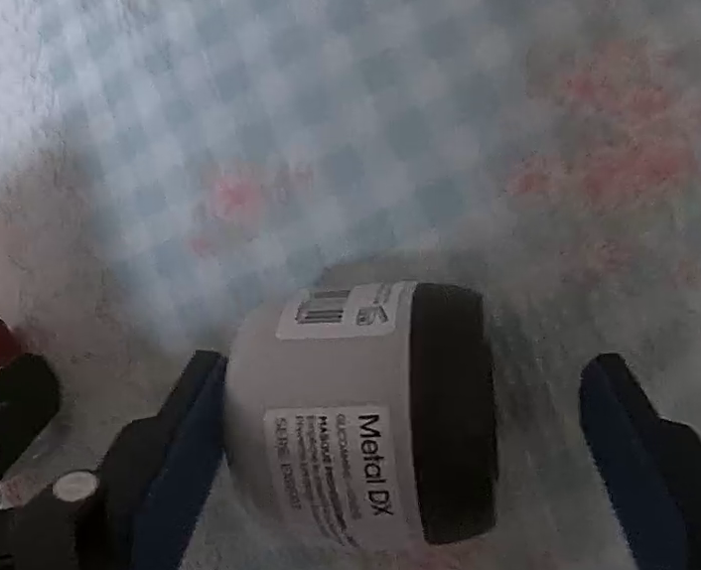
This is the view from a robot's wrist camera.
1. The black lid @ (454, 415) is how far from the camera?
The depth is 10.2 centimeters.
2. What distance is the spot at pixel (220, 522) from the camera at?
It's 16.1 centimeters away.
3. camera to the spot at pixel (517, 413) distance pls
It's roughly 13.6 centimeters from the lens.
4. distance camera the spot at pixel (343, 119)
Approximately 14.9 centimeters.
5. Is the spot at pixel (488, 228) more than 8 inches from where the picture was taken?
No
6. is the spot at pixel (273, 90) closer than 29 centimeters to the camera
Yes
